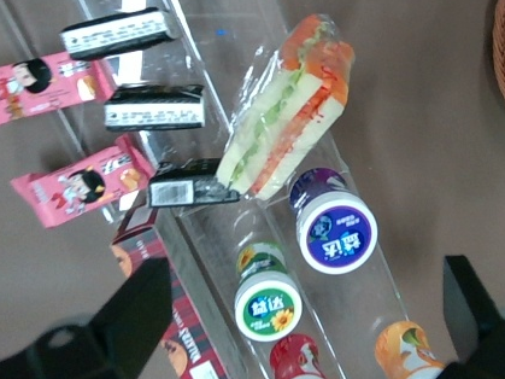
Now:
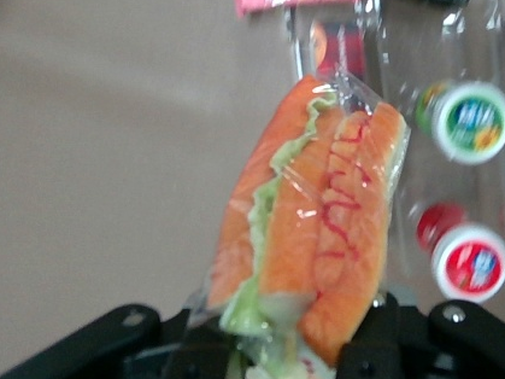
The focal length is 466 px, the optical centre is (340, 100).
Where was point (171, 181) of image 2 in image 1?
hidden
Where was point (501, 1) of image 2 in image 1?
hidden
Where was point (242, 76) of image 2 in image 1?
[81, 259]
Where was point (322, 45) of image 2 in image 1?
[126, 259]
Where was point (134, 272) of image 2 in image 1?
out of view
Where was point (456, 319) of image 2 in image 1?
on the gripper
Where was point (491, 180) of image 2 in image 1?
hidden
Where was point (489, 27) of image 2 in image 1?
hidden
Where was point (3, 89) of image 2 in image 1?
out of view
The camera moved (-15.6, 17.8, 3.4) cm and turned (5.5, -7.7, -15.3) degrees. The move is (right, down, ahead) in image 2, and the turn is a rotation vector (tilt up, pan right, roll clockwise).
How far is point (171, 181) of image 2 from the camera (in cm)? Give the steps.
Same point in image 1: hidden, so can't triangulate
Estimated depth ≈ 50.5 cm
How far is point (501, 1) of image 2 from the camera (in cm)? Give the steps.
Same point in image 1: hidden, so can't triangulate
Estimated depth ≈ 49.8 cm
